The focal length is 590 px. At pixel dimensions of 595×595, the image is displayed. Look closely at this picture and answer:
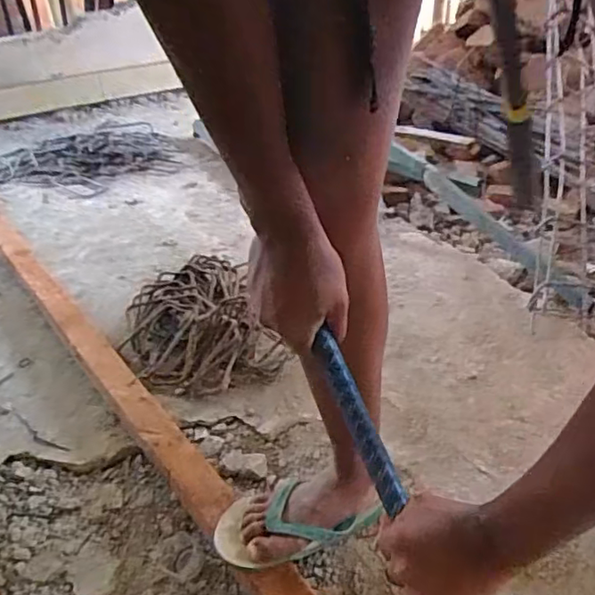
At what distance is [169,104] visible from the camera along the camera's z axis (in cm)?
260.7

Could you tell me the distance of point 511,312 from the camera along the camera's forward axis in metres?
1.17

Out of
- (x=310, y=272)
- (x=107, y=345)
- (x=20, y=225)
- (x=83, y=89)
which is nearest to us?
(x=310, y=272)

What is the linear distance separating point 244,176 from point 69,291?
97.7cm

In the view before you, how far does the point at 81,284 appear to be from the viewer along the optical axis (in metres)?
1.39

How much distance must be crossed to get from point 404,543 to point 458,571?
0.05m

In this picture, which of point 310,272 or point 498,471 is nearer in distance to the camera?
point 310,272

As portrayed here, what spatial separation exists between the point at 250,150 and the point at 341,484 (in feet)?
1.49

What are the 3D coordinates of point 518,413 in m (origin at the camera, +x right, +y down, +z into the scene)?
(0.362, 0.190, 0.917)

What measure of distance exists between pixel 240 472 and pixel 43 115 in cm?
191.6

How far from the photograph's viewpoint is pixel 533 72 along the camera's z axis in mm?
1963

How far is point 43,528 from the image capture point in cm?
85.3

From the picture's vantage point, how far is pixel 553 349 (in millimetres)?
1049

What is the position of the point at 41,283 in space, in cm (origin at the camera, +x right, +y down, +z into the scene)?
(-55.2, -1.9, 133.5)

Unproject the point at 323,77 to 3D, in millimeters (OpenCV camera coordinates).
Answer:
(23, -168, 500)

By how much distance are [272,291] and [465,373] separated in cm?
61.7

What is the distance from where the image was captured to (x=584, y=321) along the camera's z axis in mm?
1117

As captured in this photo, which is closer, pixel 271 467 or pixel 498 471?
pixel 498 471

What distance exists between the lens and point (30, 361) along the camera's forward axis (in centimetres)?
117.5

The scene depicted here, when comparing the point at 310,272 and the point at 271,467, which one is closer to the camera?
the point at 310,272

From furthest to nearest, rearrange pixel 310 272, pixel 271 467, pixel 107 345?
pixel 107 345
pixel 271 467
pixel 310 272

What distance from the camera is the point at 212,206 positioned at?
1.74m

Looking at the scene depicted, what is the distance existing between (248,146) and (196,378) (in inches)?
26.82
